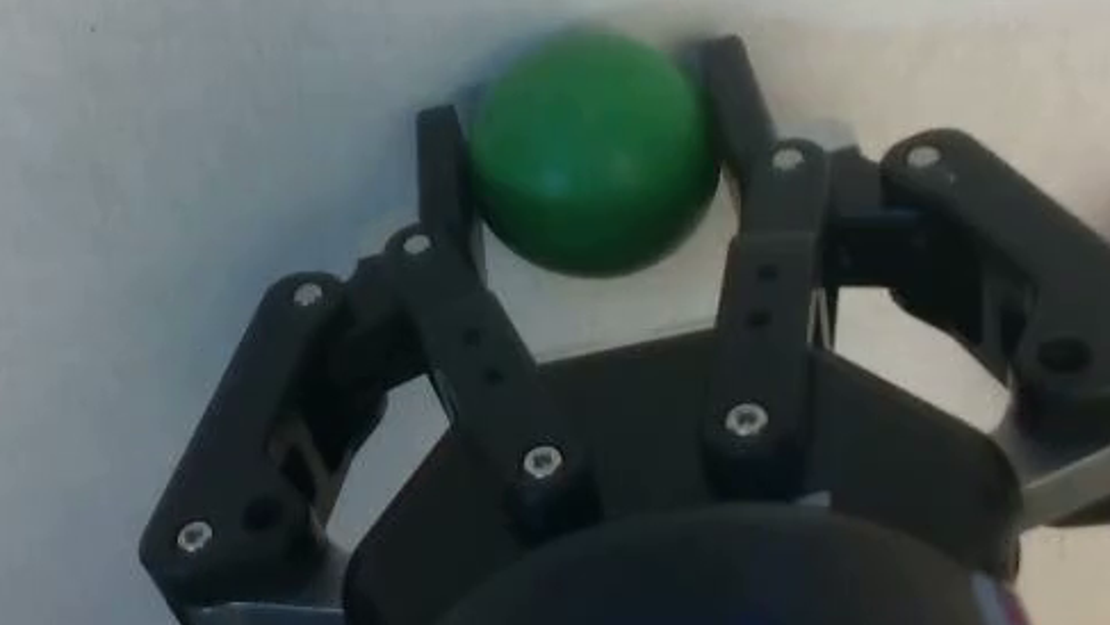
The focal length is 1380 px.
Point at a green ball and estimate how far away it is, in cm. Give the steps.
Pixel: (591, 156)
Edges: (566, 34), (616, 271)
Apparent span = sqrt((616 - 566)^2 + (271 - 34)^2) = 242 px
Physical span ≈ 4.1 cm
Distance = focal length * physical span / apparent span = 1380 * 4.1 / 242 = 23.4 cm
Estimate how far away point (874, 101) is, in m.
0.26
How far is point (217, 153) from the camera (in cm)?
27.1
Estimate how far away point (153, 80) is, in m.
0.26
